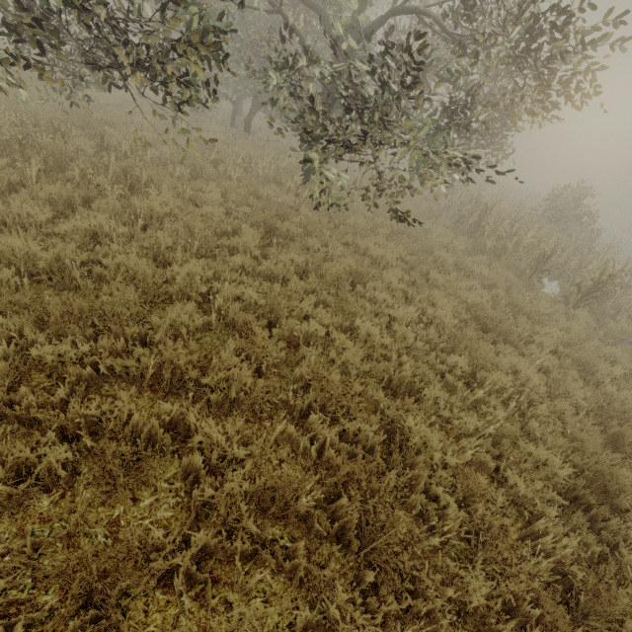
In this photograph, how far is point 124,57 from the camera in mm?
4500

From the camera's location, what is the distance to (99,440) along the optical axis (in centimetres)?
301

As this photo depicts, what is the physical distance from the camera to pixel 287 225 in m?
7.34

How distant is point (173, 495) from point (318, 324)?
2.90m

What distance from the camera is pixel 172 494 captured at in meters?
2.84

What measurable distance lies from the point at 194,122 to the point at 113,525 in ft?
56.5

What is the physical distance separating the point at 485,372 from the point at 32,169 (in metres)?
8.90

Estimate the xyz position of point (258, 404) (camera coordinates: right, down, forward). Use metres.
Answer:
(-0.67, 1.03, 3.68)

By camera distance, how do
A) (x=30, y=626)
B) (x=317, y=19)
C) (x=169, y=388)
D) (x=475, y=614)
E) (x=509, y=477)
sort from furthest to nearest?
(x=317, y=19) → (x=509, y=477) → (x=169, y=388) → (x=475, y=614) → (x=30, y=626)

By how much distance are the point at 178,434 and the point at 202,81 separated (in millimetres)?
5127

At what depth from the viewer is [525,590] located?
9.06ft

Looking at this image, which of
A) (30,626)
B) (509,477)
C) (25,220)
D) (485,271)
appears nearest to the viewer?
(30,626)

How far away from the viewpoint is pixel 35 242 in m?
4.38

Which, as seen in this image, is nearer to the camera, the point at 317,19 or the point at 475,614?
the point at 475,614

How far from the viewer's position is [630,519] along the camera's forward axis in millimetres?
3824

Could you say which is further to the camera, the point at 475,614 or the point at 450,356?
the point at 450,356

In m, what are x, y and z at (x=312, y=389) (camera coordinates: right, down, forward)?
(-0.04, 0.91, 3.91)

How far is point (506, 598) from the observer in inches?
110

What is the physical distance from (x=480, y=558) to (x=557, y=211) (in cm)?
2140

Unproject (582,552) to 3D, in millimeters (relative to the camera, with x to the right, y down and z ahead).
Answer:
(2671, 2374, 3172)

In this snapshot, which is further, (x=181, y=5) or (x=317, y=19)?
(x=317, y=19)

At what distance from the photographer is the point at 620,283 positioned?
8977 millimetres

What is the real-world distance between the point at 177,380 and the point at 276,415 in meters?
1.23
